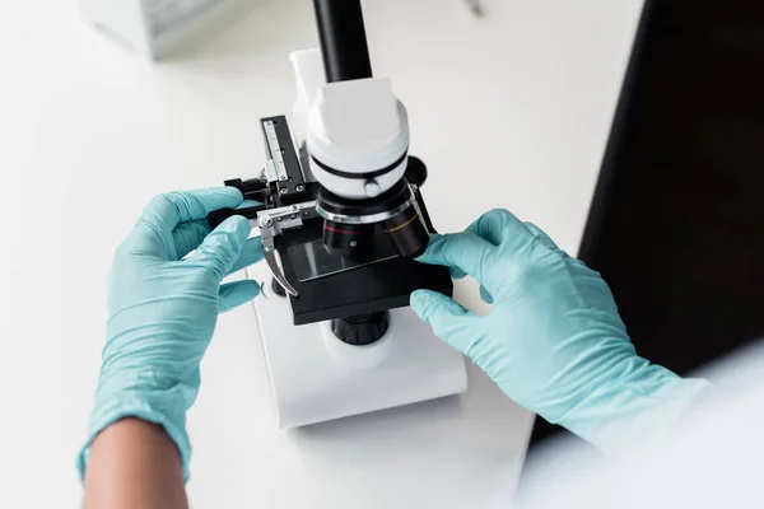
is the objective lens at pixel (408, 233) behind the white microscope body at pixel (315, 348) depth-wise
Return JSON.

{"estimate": false}

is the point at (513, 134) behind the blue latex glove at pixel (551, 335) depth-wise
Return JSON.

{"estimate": true}

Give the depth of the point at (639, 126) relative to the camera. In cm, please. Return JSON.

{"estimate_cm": 71.5}

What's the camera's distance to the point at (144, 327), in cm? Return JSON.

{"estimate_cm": 73.6}

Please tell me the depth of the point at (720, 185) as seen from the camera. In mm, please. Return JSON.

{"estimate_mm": 783}

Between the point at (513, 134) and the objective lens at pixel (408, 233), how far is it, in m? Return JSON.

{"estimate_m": 0.340}

